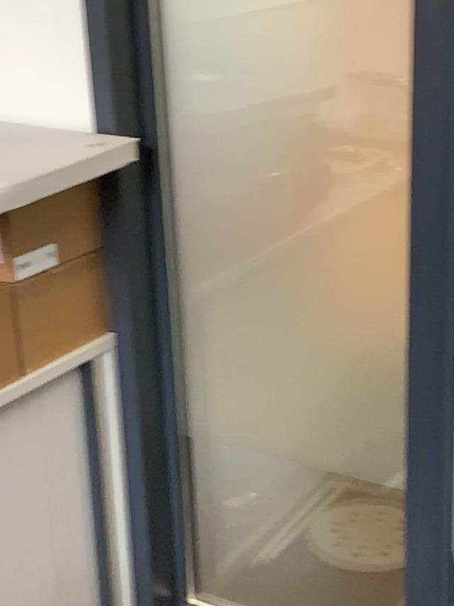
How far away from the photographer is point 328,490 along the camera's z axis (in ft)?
10.2

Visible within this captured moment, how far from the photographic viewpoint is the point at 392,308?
202cm

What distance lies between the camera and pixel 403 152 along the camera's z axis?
189 cm

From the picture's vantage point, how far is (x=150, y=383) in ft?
7.52

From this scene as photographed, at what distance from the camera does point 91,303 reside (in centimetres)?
217

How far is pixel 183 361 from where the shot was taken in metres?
2.35

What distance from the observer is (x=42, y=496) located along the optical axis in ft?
7.12
